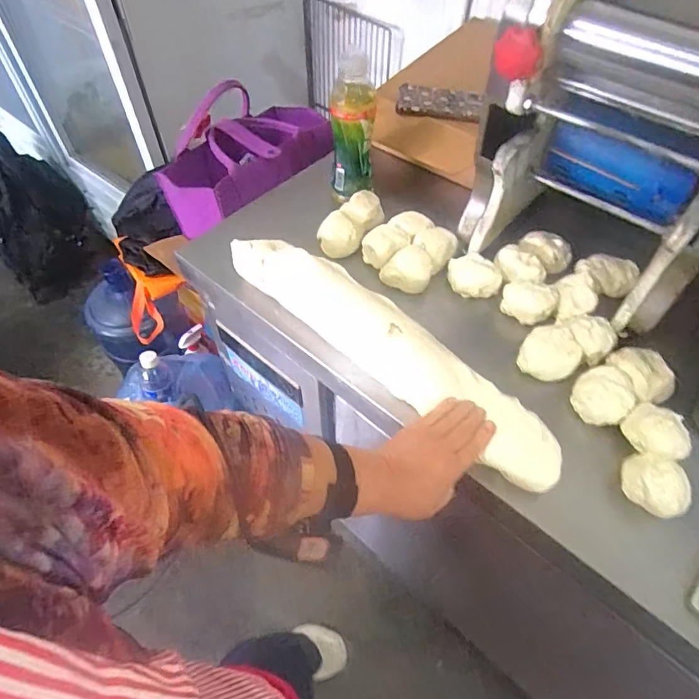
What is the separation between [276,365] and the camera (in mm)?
759

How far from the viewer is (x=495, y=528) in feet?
4.026

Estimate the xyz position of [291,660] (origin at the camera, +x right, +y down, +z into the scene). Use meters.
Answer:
(-0.122, 0.655, 1.026)

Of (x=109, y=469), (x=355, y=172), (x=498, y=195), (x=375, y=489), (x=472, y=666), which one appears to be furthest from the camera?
(x=472, y=666)

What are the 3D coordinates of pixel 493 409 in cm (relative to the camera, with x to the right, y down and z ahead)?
(16.2, 6.8, 54.9)

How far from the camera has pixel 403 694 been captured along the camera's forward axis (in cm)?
111.3

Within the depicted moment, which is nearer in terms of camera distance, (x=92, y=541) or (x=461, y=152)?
(x=92, y=541)

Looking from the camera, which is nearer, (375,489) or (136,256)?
(375,489)

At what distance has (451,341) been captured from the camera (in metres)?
0.715

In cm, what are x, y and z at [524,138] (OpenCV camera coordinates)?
(21.6, -26.1, 60.3)

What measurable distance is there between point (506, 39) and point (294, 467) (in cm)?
43.0

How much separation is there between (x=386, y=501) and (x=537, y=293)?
0.356 metres

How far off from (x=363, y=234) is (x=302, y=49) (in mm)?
868

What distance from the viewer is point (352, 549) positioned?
4.202 ft

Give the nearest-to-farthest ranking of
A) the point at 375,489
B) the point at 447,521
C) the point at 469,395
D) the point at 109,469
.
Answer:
the point at 109,469 < the point at 375,489 < the point at 469,395 < the point at 447,521

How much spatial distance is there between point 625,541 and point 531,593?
2.462 ft

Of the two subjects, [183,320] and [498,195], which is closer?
[498,195]

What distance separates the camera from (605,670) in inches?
39.59

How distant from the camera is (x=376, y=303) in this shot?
60.4cm

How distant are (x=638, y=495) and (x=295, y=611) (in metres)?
0.989

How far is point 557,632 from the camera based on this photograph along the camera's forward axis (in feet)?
3.567

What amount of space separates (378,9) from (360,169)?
29.13 inches

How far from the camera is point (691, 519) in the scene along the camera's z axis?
19.73 inches
